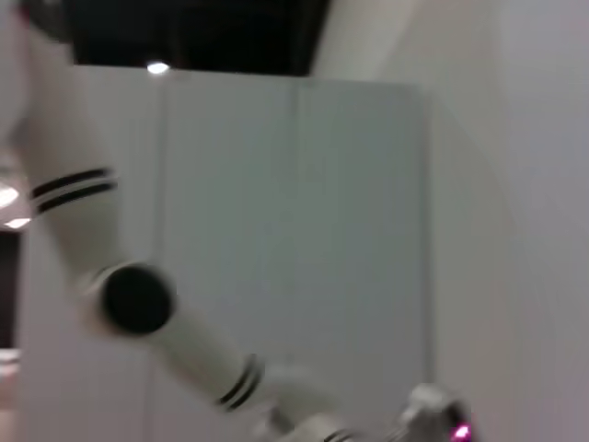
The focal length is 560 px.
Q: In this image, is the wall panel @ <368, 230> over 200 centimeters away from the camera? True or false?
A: False.
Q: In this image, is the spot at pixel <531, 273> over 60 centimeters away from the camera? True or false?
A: True.
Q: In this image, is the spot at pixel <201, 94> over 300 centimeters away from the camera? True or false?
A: False.
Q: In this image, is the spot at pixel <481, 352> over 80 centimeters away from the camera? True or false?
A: True.
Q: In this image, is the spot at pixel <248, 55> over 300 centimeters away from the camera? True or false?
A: True.
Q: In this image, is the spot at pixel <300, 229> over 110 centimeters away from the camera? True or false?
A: True.
